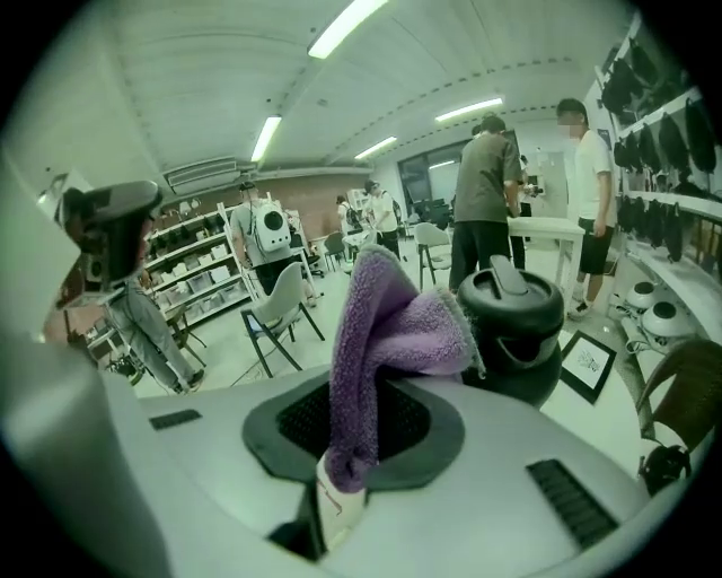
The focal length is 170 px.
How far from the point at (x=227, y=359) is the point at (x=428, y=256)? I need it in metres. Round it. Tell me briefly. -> The distance from the point at (x=428, y=256) to the point at (x=227, y=359) is 2.3m.
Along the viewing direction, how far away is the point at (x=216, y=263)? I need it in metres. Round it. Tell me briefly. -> The camera is separated from the point at (x=216, y=263) by 2.8m.
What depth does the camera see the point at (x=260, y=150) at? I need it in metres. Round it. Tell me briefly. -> The range from the camera to the point at (x=260, y=150) is 2.1m.
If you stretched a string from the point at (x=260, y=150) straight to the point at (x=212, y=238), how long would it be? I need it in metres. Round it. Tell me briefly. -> As the crow flies, the point at (x=260, y=150) to the point at (x=212, y=238) is 1.8m.
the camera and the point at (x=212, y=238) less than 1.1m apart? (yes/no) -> no
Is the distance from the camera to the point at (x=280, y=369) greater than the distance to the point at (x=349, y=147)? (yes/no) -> no
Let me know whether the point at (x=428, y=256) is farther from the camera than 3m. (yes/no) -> no
